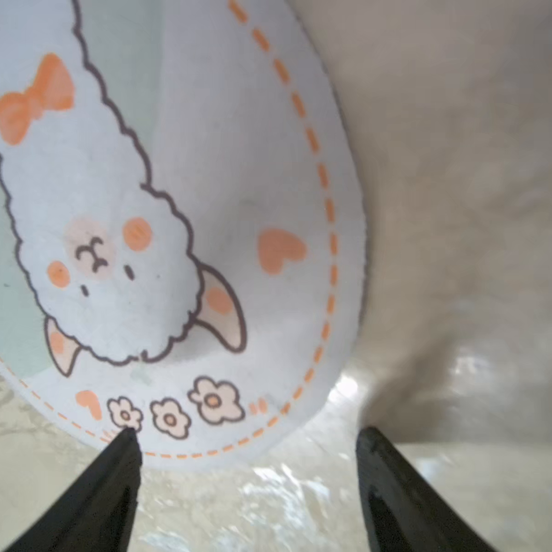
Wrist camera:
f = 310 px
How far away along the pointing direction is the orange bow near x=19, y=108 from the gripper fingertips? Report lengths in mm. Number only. 45
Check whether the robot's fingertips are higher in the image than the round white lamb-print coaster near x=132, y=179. no
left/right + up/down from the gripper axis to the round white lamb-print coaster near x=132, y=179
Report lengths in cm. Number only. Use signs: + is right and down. -3.6, -7.0
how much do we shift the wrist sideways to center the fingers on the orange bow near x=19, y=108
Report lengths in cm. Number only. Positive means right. -7.3
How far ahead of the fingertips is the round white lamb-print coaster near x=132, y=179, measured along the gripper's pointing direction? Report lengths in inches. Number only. 1.3
